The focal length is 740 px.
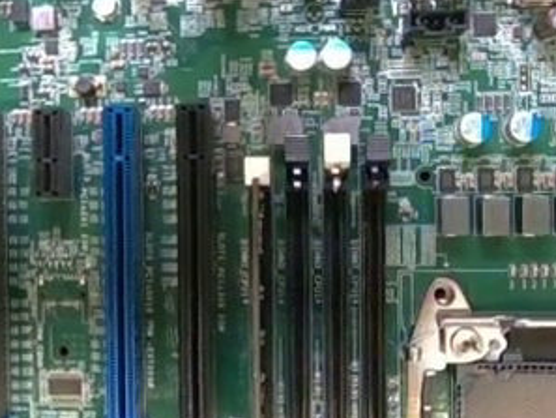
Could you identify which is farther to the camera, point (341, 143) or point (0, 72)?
point (0, 72)

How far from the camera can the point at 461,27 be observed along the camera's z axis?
0.195m

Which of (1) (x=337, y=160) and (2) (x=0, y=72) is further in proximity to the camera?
(2) (x=0, y=72)

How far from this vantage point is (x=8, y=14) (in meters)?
0.209

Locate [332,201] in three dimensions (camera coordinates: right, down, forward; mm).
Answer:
(14, -2, 203)

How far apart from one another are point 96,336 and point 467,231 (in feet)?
0.353

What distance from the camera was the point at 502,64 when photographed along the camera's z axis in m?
0.207

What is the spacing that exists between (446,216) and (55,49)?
0.120 metres

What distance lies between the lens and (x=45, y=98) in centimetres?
21.0

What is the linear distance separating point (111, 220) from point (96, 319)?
31 millimetres

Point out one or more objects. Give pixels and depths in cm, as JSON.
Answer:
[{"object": "motherboard", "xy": [77, 300], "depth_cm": 21.0}]

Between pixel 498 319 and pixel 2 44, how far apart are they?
0.160 m

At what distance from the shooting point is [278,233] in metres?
0.206

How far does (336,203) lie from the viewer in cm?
20.3

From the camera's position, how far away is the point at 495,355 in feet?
0.672

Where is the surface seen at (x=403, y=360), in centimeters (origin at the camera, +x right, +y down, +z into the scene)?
(3.4, 4.2, 20.7)

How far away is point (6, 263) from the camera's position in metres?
0.210
